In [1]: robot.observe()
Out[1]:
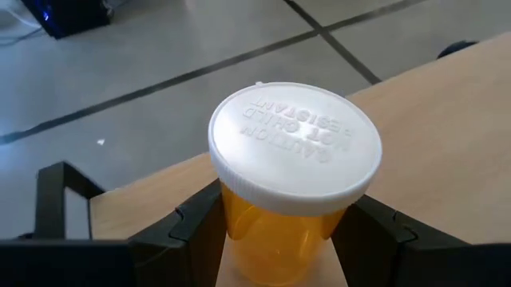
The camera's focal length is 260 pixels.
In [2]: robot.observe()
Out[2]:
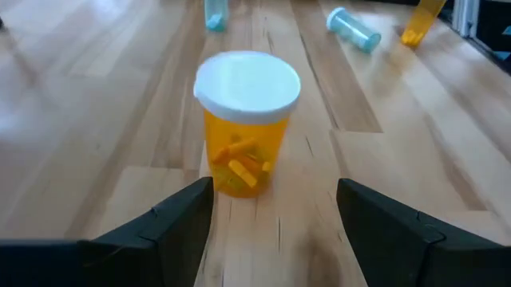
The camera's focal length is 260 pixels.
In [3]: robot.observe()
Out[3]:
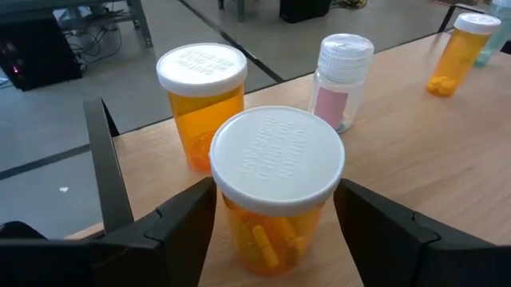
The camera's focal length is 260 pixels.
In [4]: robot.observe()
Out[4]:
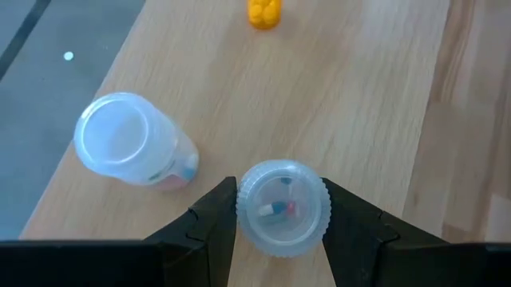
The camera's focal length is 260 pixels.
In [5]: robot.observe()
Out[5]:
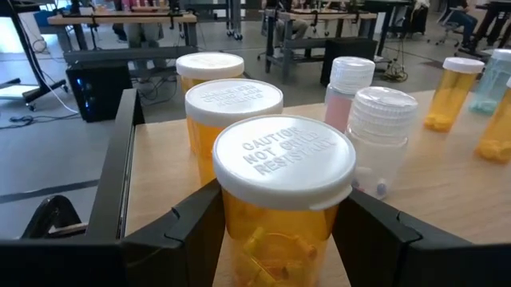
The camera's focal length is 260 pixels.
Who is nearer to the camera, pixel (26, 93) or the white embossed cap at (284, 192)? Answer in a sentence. The white embossed cap at (284, 192) is the nearer one.
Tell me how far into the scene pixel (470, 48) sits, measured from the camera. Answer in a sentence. It's roughly 4503mm from the lens.
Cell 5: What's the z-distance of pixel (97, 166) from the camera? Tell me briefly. Looks like 1862mm.
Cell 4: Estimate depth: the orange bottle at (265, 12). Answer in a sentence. It's 160mm away.
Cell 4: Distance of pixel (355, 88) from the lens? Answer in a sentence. It's roughly 160mm from the lens.
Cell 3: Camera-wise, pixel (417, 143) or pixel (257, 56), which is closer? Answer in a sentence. That would be pixel (417, 143).
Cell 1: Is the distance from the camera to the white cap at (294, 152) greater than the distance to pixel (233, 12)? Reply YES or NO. NO.
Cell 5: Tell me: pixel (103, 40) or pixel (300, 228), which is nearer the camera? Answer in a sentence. The nearer one is pixel (300, 228).
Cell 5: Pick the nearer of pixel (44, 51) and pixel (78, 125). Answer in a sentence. Pretty sure it's pixel (78, 125).
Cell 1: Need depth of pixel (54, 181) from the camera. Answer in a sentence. Its depth is about 106mm.
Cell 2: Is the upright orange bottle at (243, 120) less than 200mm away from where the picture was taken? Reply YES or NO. YES.
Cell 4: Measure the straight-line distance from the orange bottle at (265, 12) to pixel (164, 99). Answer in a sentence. They're about 84mm apart.
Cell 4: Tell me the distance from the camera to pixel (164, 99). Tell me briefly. Close to 161mm.
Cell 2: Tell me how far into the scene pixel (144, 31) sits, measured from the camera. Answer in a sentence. Pixel (144, 31) sits about 270mm away.
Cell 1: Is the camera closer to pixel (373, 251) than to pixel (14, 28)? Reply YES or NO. YES.
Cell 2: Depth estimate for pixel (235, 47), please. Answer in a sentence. It's roughly 264mm from the lens.
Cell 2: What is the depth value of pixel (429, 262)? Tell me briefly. About 60mm from the camera.
